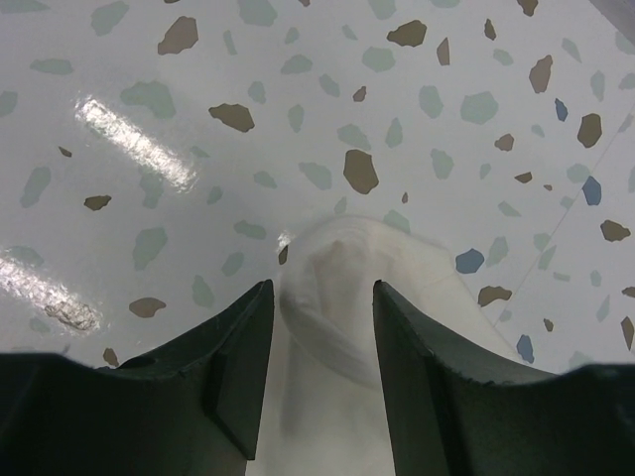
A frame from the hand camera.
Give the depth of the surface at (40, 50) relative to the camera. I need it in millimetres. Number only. 155
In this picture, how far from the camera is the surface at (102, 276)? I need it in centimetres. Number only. 16.2
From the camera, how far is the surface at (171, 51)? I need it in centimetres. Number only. 16.5
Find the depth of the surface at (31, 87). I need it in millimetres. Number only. 155
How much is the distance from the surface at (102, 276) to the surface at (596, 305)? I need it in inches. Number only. 9.7
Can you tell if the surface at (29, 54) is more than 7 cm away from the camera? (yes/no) Yes.
